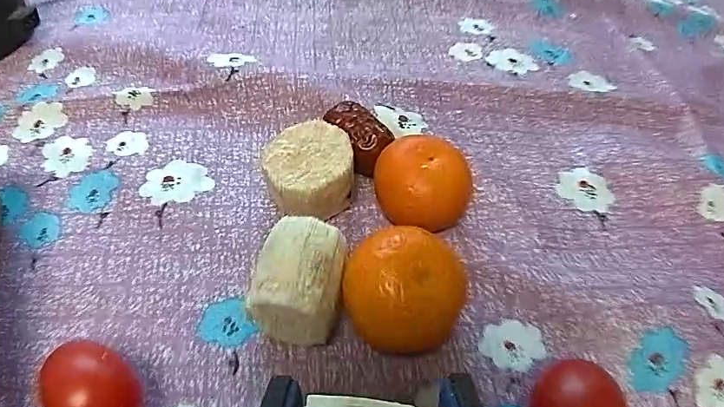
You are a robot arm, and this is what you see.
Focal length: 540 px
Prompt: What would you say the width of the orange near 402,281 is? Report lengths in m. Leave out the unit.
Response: 0.035

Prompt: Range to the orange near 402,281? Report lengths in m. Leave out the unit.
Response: 0.145

